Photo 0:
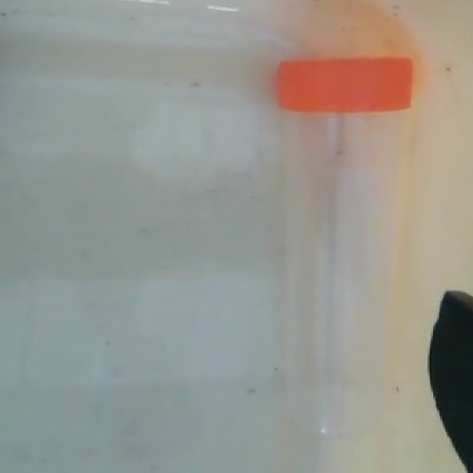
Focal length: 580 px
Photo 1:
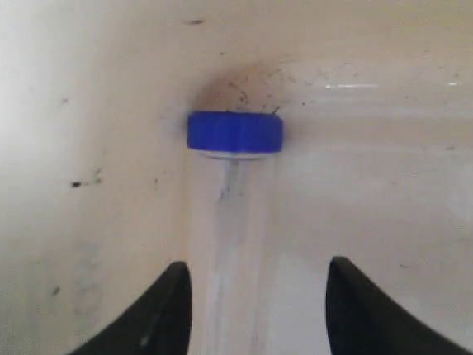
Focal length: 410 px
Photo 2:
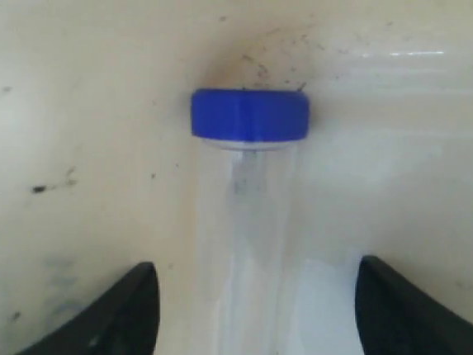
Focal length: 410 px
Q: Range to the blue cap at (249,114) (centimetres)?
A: About 9.6 centimetres.
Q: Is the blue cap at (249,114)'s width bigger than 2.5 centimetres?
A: No.
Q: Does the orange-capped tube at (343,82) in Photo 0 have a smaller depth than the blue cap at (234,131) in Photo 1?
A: No.
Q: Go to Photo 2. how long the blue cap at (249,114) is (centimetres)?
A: About 3.1 centimetres.
